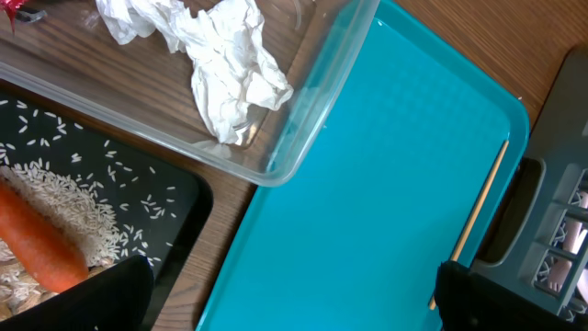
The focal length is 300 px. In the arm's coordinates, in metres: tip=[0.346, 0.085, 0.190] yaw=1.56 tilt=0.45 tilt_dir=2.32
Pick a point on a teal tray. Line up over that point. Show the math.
Teal tray: pixel (345, 239)
Spot straight below the gripper: (224, 171)
Offset right in the image ≈ 0.131 m
Offset up in the image ≈ -0.084 m
Image right, in the arm's axes = (cos(yaw), sin(yaw)) = (cos(1.56), sin(1.56)) = (0.011, 1.000)
Image up, in the arm's axes = (-sin(yaw), cos(yaw)) = (-1.000, 0.011)
Move = offset right × image right + offset up × image up = 0.131 × (0.011, 1.000) + (-0.084) × (-1.000, 0.011) = (0.085, 0.130) m
Goal = tip + move = (0.346, 0.085) + (0.085, 0.130) = (0.431, 0.215) m
Distance to move = √(0.085² + 0.130²) = 0.155 m
Already lined up (within 0.02 m)? 0.155 ≥ 0.02, so no
